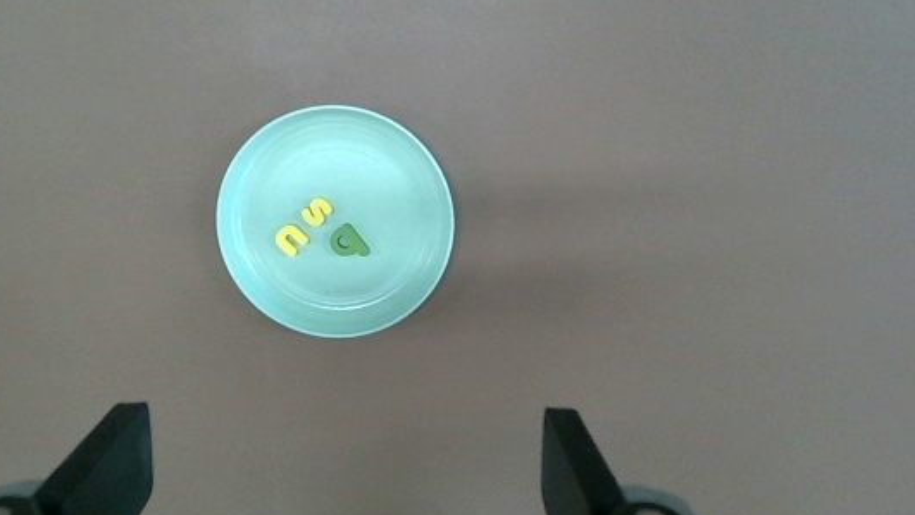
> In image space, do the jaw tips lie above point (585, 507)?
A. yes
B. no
A. yes
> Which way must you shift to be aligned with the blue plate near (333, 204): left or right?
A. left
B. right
A. left
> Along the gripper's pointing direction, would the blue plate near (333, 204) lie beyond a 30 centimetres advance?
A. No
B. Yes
B. Yes
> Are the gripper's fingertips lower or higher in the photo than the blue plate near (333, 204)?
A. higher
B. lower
B. lower
